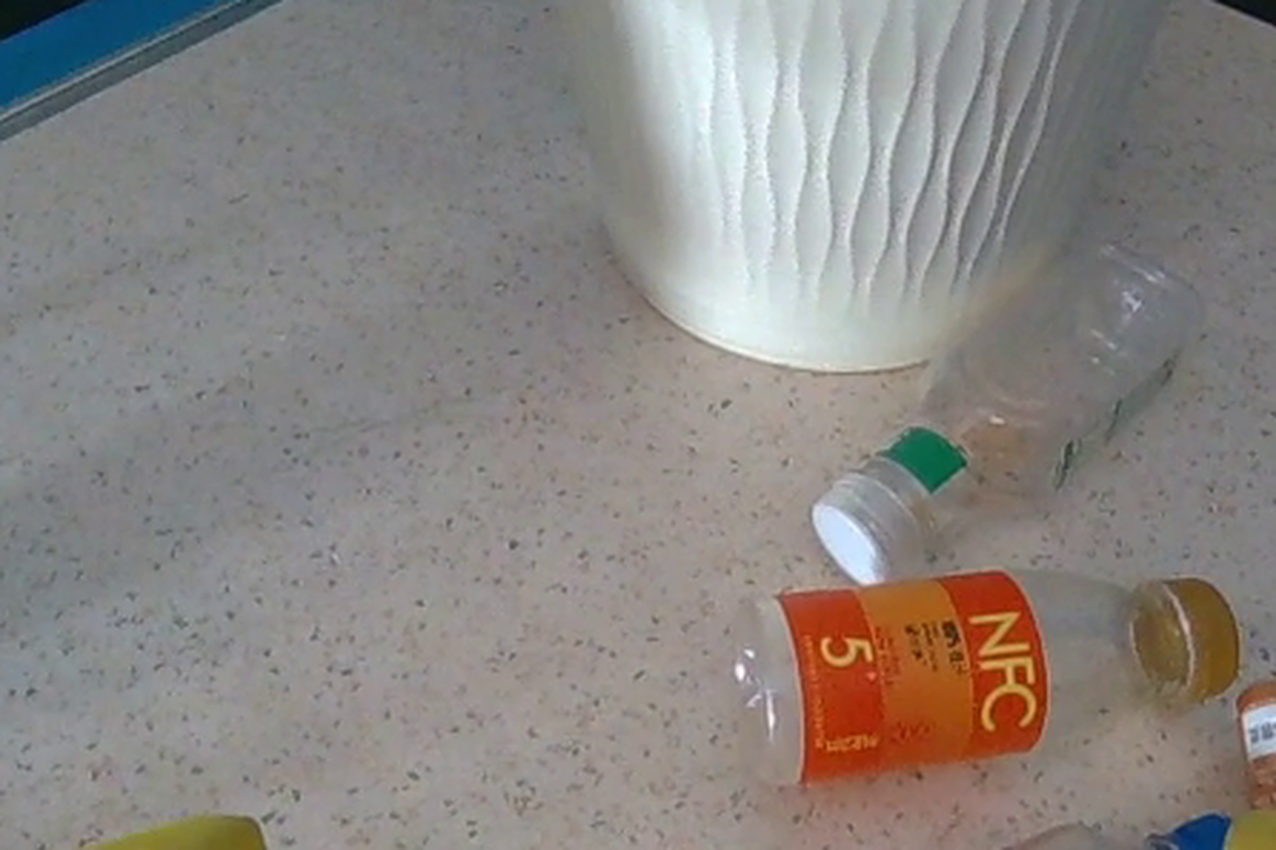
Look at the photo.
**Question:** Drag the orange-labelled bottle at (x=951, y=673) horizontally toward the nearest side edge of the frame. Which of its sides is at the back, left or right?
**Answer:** Left.

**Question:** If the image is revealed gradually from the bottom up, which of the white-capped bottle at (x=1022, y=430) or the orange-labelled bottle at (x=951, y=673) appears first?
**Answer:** The orange-labelled bottle.

